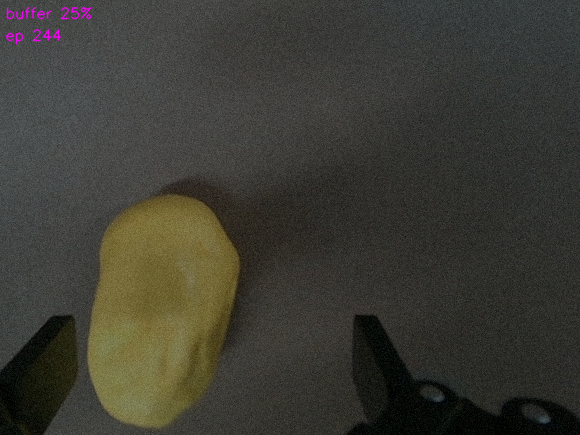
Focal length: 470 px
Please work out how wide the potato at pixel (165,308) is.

5.4 cm

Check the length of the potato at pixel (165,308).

9.0 cm

